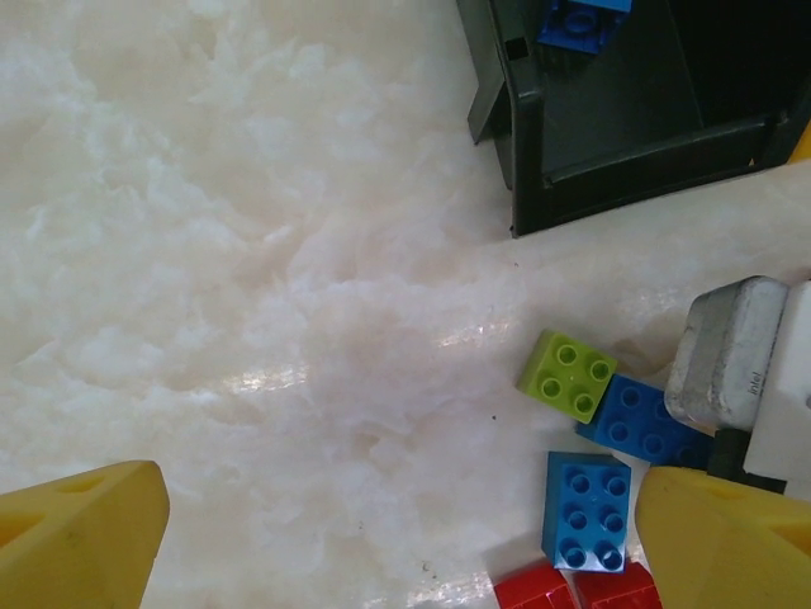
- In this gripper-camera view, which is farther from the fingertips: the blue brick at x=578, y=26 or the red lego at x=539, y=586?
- The blue brick
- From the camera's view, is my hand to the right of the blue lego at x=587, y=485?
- No
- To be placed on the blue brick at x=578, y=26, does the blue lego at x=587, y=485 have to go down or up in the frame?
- Up
